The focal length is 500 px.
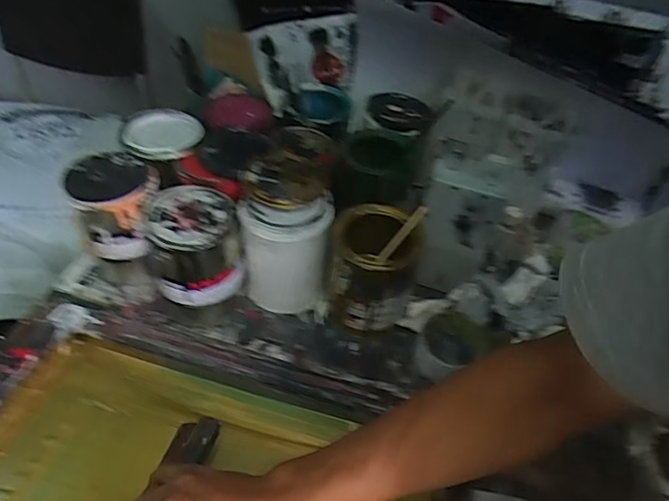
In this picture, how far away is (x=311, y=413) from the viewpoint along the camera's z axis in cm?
54.1

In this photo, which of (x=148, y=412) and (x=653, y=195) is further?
(x=653, y=195)

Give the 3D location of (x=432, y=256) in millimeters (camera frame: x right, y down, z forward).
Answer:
(130, 8, 666)

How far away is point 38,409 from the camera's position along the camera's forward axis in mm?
545

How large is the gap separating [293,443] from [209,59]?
0.743m

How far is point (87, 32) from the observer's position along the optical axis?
110.6 centimetres

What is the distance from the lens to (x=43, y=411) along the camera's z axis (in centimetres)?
54.5

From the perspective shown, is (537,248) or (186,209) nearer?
(186,209)

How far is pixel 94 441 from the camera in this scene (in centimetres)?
53.0

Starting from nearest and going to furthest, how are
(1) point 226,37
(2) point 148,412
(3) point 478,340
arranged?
(2) point 148,412, (3) point 478,340, (1) point 226,37

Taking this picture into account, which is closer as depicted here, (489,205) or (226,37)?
(489,205)

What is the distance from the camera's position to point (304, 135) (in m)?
0.724

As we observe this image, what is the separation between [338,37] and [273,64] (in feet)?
0.407

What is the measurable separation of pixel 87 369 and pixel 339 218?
0.349 meters

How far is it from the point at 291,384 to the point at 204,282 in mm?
165

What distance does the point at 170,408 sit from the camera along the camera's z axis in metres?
0.555

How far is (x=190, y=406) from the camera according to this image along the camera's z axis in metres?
0.557

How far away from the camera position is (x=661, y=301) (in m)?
0.274

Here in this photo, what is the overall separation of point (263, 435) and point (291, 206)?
257 millimetres

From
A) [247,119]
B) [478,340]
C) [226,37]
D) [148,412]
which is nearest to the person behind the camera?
[148,412]

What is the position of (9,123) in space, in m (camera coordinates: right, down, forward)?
(-0.711, -0.279, 1.094)

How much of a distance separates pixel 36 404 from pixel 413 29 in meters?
0.655

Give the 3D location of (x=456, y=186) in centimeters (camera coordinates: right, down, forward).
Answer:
(14.3, -7.5, 58.8)
